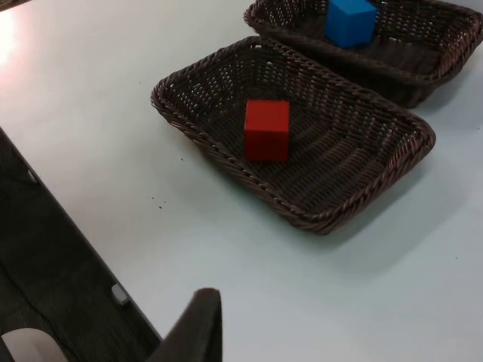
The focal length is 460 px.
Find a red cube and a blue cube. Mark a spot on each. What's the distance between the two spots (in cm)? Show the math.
Red cube: at (267, 120), depth ≈ 49.9 cm
Blue cube: at (351, 18), depth ≈ 62.9 cm
Gap in the image plane ≈ 19.9 cm
Depth gap = 62.9 - 49.9 = 13.0 cm
Total distance = √(gap in the image plane² + depth gap²) = √(19.9² + 13.0²) = 23.8 cm
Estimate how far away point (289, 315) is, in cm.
41.8
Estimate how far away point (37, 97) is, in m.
0.649
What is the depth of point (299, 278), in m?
0.442
